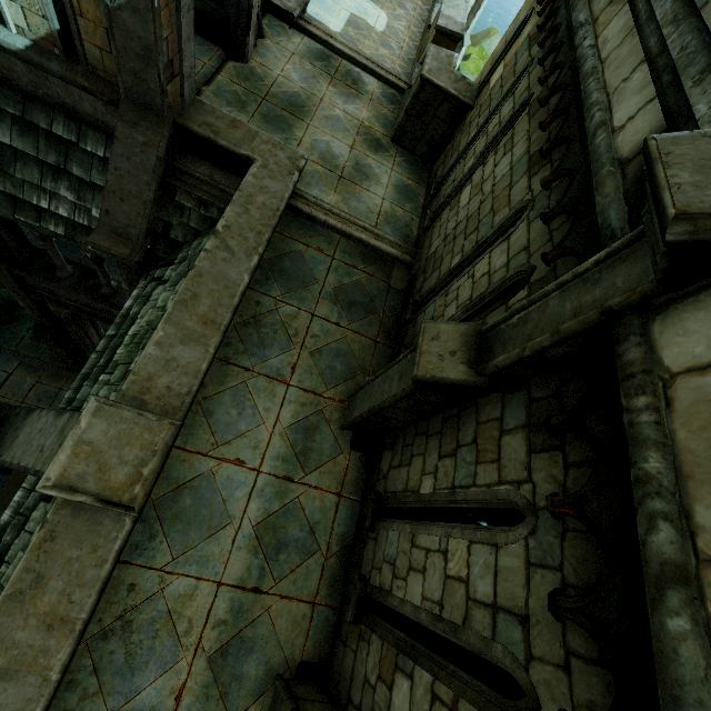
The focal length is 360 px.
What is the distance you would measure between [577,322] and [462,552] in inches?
78.6

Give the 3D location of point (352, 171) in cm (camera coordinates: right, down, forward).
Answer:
(-6, -388, 750)

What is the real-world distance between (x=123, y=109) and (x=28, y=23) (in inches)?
56.7

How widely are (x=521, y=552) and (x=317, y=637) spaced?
327cm

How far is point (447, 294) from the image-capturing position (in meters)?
5.05

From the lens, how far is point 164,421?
3801 mm

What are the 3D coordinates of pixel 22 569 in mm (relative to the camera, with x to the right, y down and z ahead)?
(-2936, 1887, 3137)

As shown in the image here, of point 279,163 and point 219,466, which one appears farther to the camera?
point 279,163

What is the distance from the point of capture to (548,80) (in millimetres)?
4605

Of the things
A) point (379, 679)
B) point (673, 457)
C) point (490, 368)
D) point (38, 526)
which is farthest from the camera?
point (38, 526)

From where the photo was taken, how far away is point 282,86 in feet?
25.1

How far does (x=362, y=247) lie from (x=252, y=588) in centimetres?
574

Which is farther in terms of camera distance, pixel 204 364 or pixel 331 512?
pixel 331 512

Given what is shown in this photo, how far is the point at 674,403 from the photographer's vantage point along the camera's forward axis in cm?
166

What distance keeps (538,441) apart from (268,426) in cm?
355

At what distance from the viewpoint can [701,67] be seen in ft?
6.71

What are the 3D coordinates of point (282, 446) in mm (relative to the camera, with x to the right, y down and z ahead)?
(-1023, 1273, 5000)

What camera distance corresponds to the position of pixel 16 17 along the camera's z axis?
484 centimetres

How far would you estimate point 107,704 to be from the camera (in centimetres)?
349

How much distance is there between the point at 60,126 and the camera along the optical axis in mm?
5781

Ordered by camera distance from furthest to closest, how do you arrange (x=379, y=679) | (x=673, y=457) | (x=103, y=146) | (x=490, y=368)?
1. (x=103, y=146)
2. (x=379, y=679)
3. (x=490, y=368)
4. (x=673, y=457)

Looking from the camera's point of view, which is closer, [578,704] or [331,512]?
[578,704]

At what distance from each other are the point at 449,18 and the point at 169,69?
6964 mm
